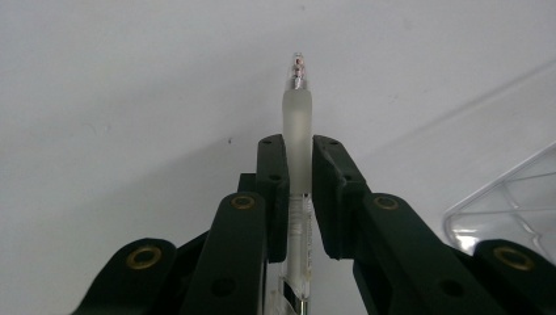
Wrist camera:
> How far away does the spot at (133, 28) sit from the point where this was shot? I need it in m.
Somewhere near 0.146m.
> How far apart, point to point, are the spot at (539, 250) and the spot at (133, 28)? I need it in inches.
Best guess: 9.3in.
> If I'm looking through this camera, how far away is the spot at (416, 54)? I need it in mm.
The spot at (416, 54) sits about 160mm away.
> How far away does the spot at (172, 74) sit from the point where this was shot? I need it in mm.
About 143mm from the camera.
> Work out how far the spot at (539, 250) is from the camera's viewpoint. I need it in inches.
Somewhere near 5.6in.
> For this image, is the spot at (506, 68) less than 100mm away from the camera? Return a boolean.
false
